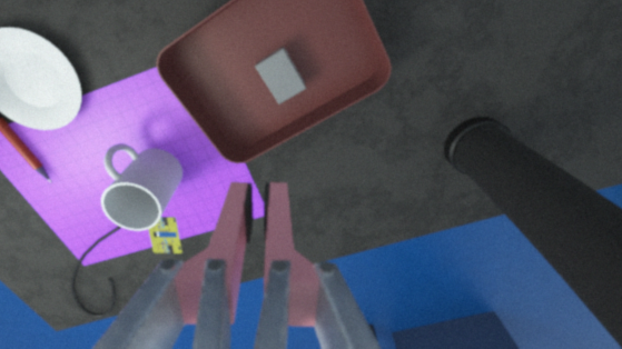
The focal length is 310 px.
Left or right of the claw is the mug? left
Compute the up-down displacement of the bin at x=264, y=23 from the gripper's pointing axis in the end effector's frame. 0.046 m up
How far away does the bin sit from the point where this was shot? 0.402 m
